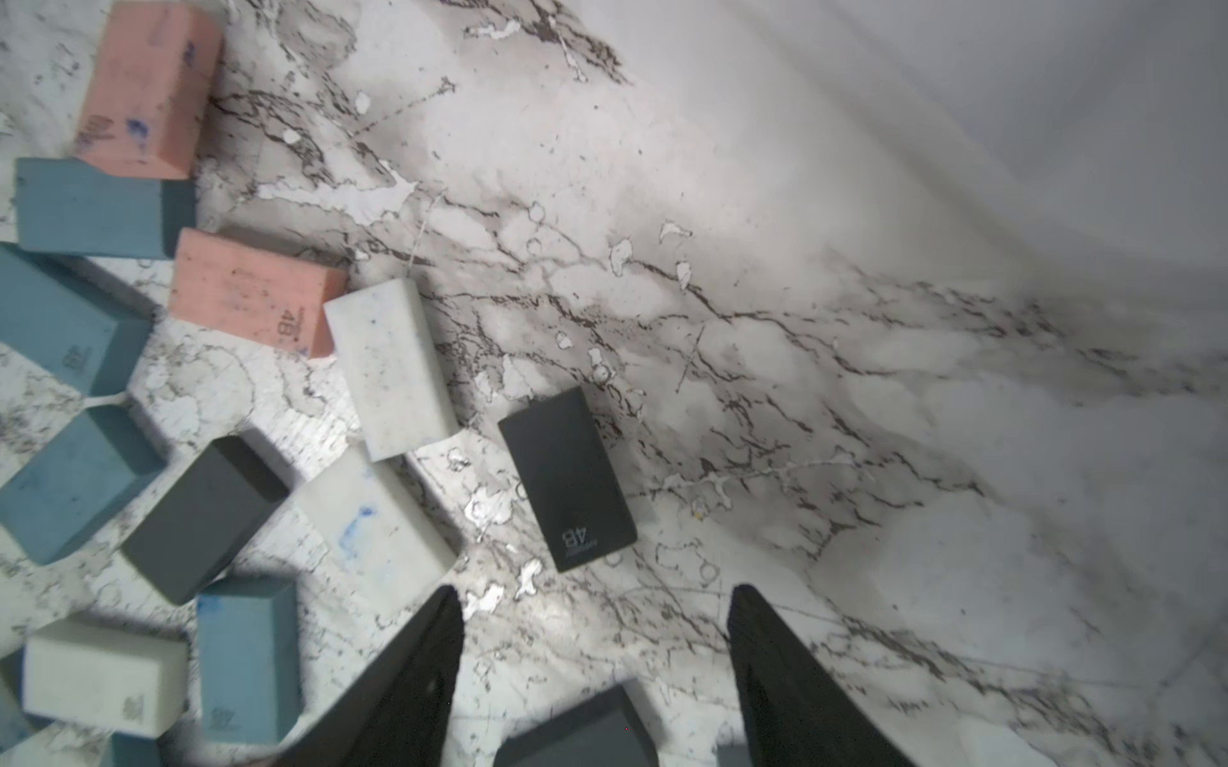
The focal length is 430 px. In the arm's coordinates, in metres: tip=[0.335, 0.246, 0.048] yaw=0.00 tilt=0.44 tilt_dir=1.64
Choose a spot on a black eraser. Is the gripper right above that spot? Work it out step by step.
Black eraser: at (598, 733)
Where the gripper would land: (603, 562)
Gap right in the picture ≈ -0.001 m
Gap up in the picture ≈ -0.047 m
Picture right, in the arm's axes = (cos(yaw), sin(yaw)) = (cos(0.00), sin(0.00)) = (1.000, 0.000)
Picture up, in the arm's axes = (-sin(yaw), cos(yaw)) = (0.000, 1.000)
Move = gap right · picture right + gap up · picture up = -0.001 · (1.000, 0.000) + (-0.047) · (0.000, 1.000) = (-0.001, -0.047) m
Target = tip + move = (0.335, 0.246) + (-0.001, -0.047) = (0.334, 0.199) m
Distance to move = √((-0.001)² + (-0.047)²) = 0.047 m
Lined up (within 0.02 m)? 0.047 ≥ 0.02, so no
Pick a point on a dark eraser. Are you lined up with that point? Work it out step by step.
Dark eraser: at (211, 512)
Where the gripper would land: (603, 562)
Gap right in the picture ≈ -0.116 m
Gap up in the picture ≈ 0.010 m
Picture right, in the arm's axes = (cos(yaw), sin(yaw)) = (cos(0.00), sin(0.00)) = (1.000, 0.000)
Picture up, in the arm's axes = (-sin(yaw), cos(yaw)) = (0.000, 1.000)
Move = gap right · picture right + gap up · picture up = -0.116 · (1.000, 0.000) + 0.010 · (0.000, 1.000) = (-0.116, 0.010) m
Target = tip + move = (0.335, 0.246) + (-0.116, 0.010) = (0.219, 0.256) m
Distance to move = √((-0.116)² + 0.010²) = 0.116 m
Lined up (within 0.02 m)? 0.116 ≥ 0.02, so no
